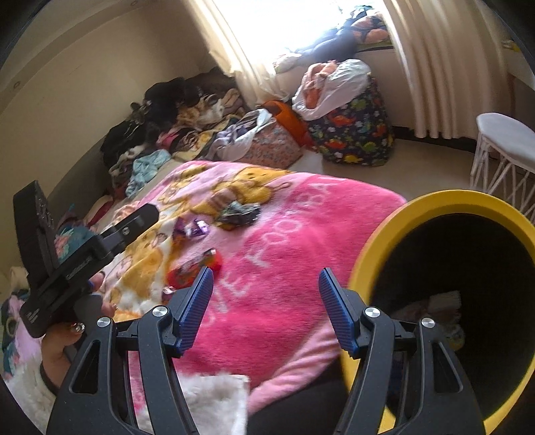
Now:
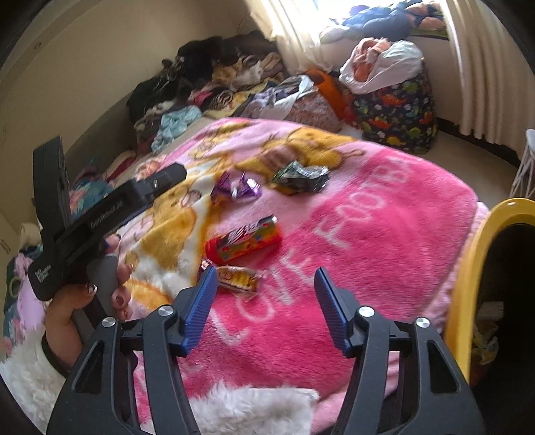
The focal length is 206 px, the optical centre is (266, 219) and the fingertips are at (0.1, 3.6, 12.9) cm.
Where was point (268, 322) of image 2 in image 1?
[210, 326]
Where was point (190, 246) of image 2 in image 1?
[158, 278]
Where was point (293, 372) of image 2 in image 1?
[227, 362]
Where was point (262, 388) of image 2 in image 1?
[207, 375]
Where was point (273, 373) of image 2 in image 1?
[214, 363]
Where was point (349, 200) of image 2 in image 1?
[274, 228]
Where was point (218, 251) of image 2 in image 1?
[176, 279]
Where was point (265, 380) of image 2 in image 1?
[210, 370]
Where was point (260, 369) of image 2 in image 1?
[205, 361]
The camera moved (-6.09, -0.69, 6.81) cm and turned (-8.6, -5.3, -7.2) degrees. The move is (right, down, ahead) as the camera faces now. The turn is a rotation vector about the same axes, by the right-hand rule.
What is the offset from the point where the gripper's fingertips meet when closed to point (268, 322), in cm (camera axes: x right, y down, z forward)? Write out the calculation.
Match in image 1: (210, 326)
Lens distortion: too large to triangulate
Depth by eye: about 16.8 cm
Right of the camera: about 0.2 cm
Down from the camera: about 9.2 cm
From the fingertips = (right, down, depth) - fingertips = (0.2, 9.2, 16.8) - (0.1, 3.6, 12.9) = (0.1, 5.6, 3.9) cm
Between the fingers? no
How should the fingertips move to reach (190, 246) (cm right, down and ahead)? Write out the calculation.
Match in image 1: (158, 278)
Lens distortion: too large to triangulate
Depth by eye: about 27.3 cm
Right of the camera: about -10.7 cm
Down from the camera: about 3.8 cm
From the fingertips = (right, down, depth) - fingertips = (-10.7, 3.8, 27.3) - (0.1, 3.6, 12.9) = (-10.8, 0.2, 14.4) cm
Between the fingers? no
